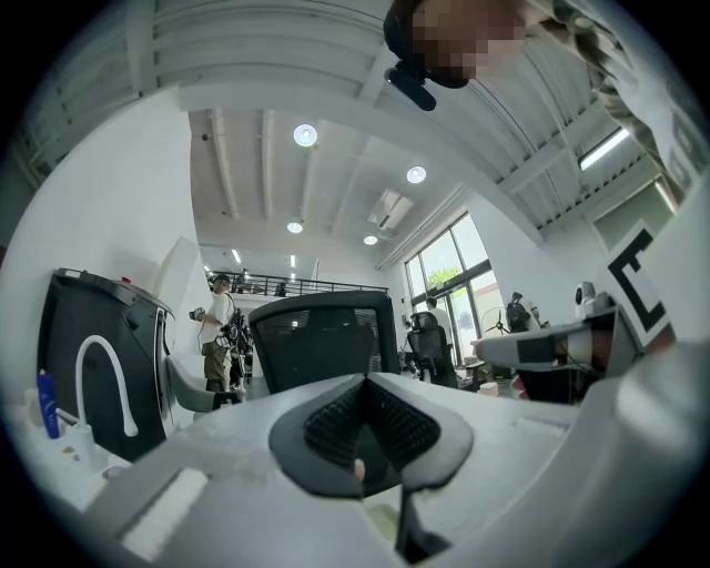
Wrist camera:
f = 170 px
**How far away from the viewer does the point at <460, 172> sit? I need it in feet.**
That's 4.0 feet.

**Estimate the distance between the camera and the point at <504, 331>. I need it in feet.**
About 8.7 feet from the camera.

**Tell which is farther away: the point at <428, 245> or the point at <442, 174>.**
The point at <428, 245> is farther.

**What's the depth to the point at <403, 307>? I need it in feet.**
It's roughly 20.1 feet from the lens.

**What's the depth of the point at <404, 255> in this frame? I need it in feet.**
The camera is 20.6 feet from the point at <404, 255>.

